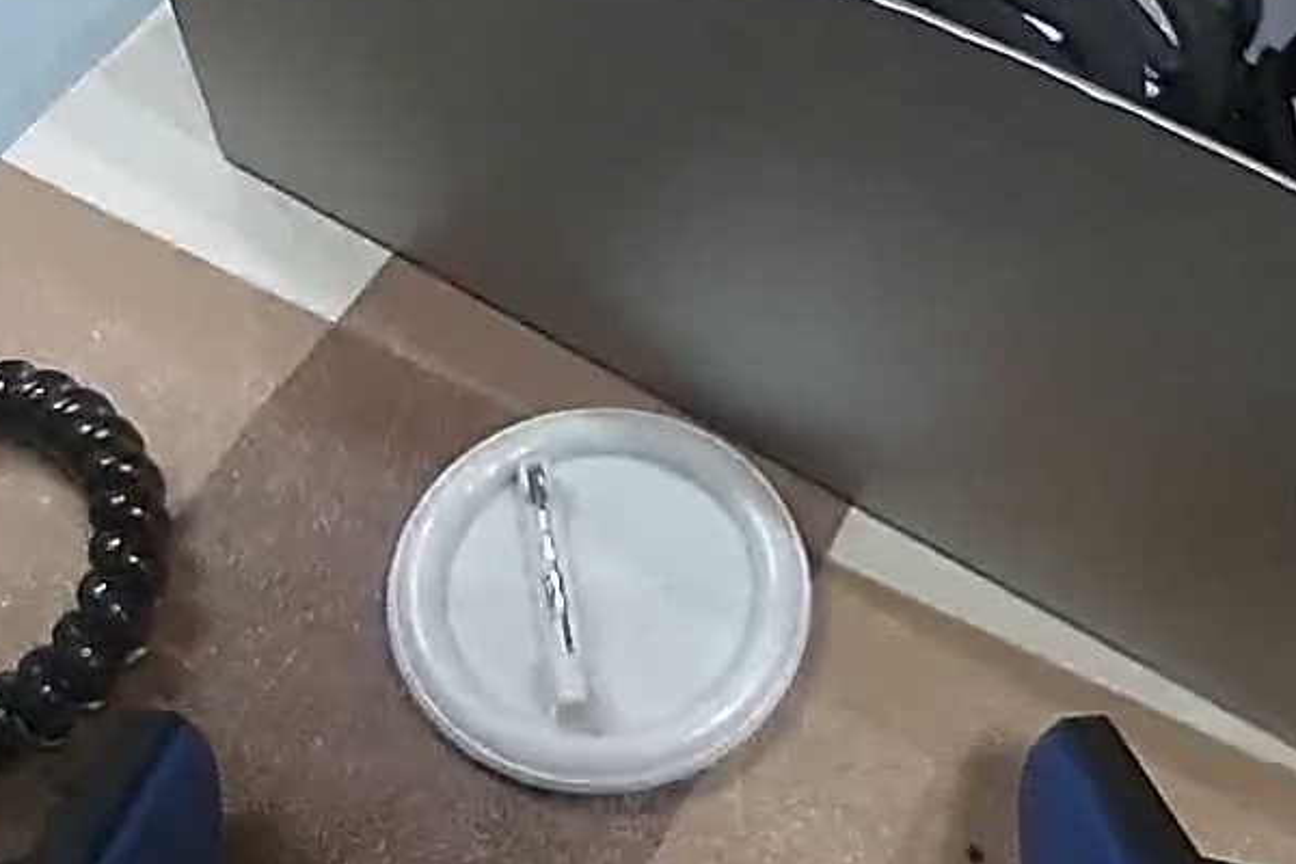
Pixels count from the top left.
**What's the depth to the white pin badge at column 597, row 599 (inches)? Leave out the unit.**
5.1

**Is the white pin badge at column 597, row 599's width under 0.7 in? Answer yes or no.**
No.

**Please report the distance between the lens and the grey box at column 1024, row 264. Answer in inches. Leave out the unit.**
3.9

